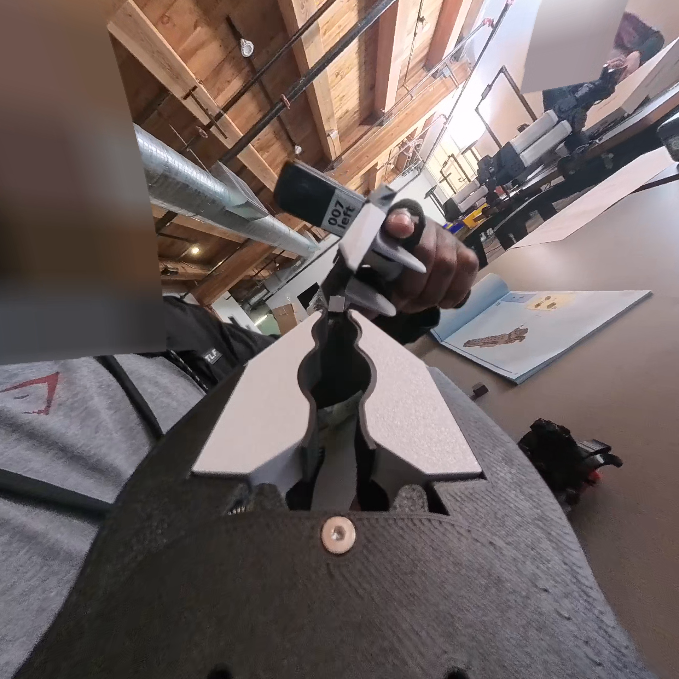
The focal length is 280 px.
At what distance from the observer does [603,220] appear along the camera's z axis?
0.428 m

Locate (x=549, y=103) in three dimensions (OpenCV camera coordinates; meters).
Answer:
(0.818, -0.918, 1.110)

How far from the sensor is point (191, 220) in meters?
4.038

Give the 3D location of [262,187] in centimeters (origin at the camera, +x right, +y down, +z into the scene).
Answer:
(-133.2, -261.3, 491.1)

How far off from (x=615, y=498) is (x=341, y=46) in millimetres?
3988

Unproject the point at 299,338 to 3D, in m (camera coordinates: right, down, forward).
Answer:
(-0.015, 0.000, 0.109)

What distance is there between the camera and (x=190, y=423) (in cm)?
7.5

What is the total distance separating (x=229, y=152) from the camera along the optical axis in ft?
10.063

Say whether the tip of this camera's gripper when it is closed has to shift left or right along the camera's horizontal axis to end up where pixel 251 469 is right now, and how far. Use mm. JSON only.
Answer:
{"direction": "left", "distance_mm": 18}

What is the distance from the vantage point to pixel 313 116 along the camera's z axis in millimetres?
4362

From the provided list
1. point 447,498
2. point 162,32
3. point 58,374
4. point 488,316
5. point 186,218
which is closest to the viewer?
point 447,498

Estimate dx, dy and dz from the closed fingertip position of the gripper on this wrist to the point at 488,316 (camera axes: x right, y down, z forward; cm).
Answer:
(21.5, -1.8, 25.5)

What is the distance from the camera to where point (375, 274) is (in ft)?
0.786

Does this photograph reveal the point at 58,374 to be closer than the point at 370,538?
No

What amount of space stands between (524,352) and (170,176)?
278.4 centimetres

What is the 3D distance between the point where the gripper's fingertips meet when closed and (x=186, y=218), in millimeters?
4646

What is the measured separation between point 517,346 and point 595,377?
98 millimetres

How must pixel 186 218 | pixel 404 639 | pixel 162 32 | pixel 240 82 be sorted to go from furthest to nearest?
pixel 186 218
pixel 240 82
pixel 162 32
pixel 404 639

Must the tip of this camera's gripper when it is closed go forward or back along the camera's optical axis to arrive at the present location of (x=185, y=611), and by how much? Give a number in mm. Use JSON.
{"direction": "back", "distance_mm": 111}

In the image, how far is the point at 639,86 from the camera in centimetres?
105.9

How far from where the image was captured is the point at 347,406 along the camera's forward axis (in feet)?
1.600

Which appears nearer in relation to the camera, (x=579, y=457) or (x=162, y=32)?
(x=579, y=457)

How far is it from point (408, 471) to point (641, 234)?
0.439 meters

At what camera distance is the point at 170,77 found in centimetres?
227.1

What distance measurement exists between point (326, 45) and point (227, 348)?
14.995 feet

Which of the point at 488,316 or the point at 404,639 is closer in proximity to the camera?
the point at 404,639

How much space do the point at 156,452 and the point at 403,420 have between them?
62 millimetres
